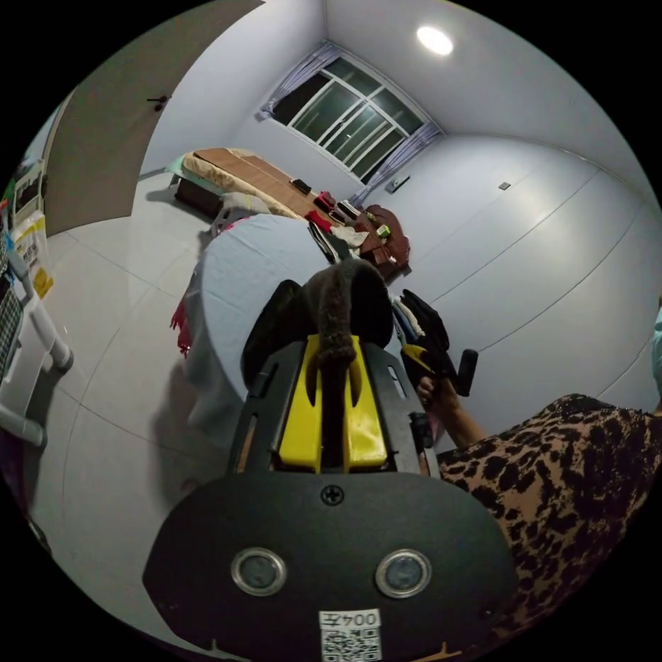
Given 2 m, is the point at [391, 167] nearer the camera than that?
Answer:
no
Given 0.5 m, is the point at [169, 301] nearer the camera than that?
Answer:
no
Given 0.7 m, is the point at [210, 364] nearer the camera than that?
Answer:
yes
Given 1 m, is the point at [250, 323] nearer the camera than that?
Answer:
yes
Given 2.1 m, is the point at [309, 250] nearer the camera than that?
Answer:
yes
Given 2 m, is the point at [160, 305] nearer the camera than that?
Answer:
yes
